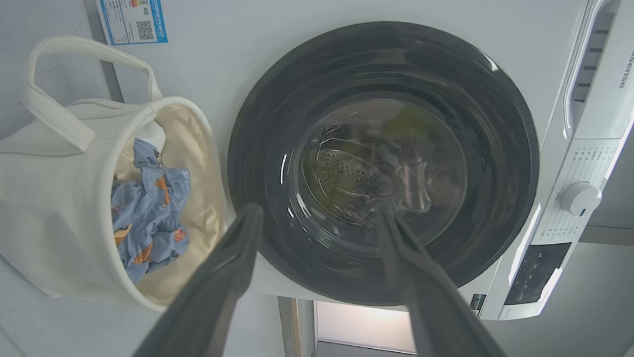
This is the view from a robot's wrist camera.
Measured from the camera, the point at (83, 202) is 294 millimetres away.
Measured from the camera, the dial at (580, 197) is 463 millimetres away.
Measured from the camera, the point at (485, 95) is 384 millimetres away.
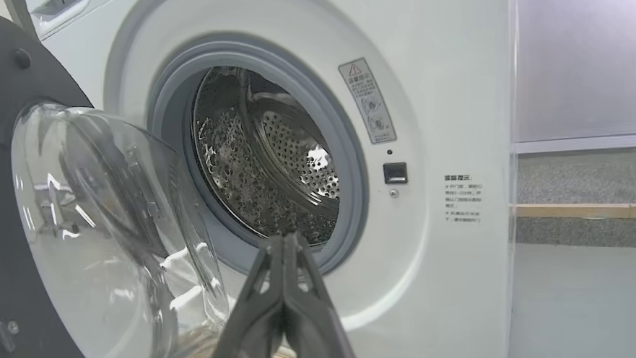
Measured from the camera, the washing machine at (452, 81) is 291 millimetres away.
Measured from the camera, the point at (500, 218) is 319 millimetres away.
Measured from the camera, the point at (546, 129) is 1202 millimetres away.
